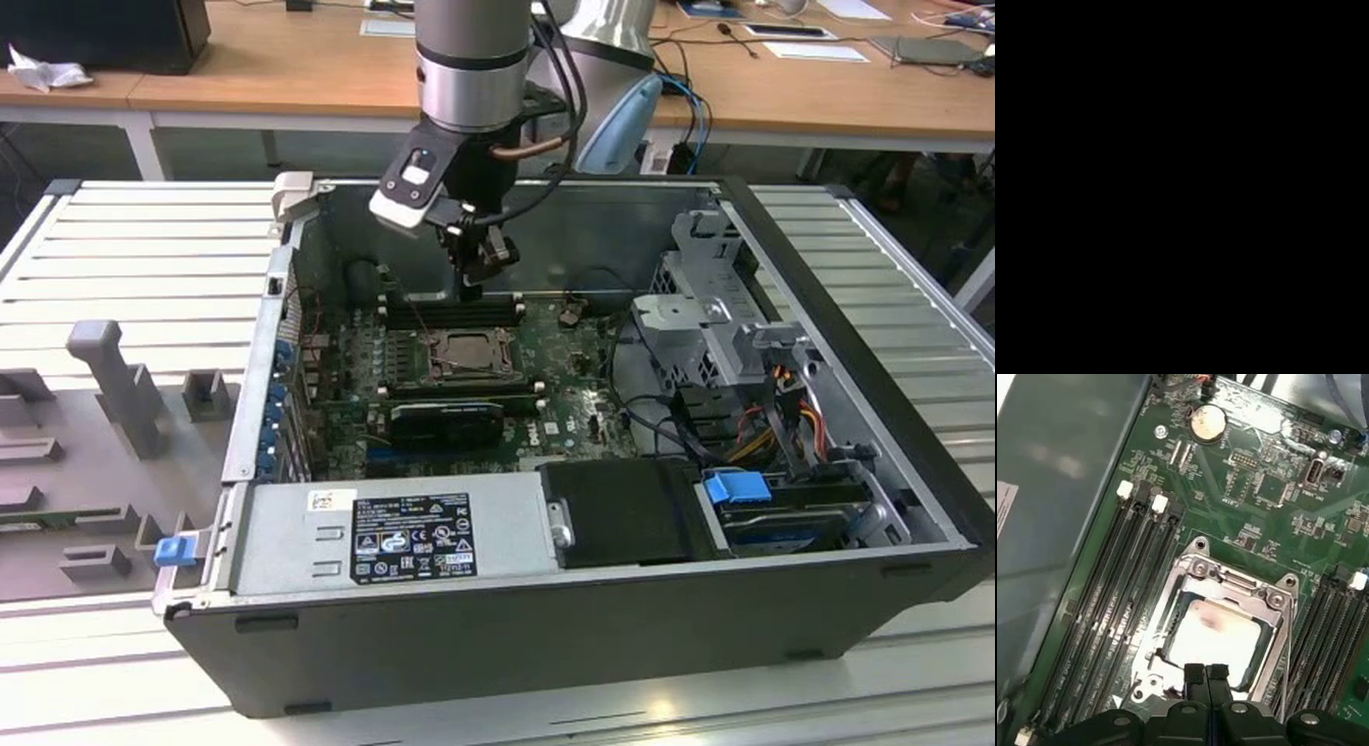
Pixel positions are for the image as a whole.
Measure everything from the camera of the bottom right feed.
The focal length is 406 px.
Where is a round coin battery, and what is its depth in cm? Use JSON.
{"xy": [1205, 423], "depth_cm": 23.0}
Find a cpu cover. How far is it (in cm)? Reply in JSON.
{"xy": [1238, 581], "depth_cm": 22.7}
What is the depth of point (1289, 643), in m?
0.23
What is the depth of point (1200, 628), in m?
0.23
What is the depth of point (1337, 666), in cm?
22.7
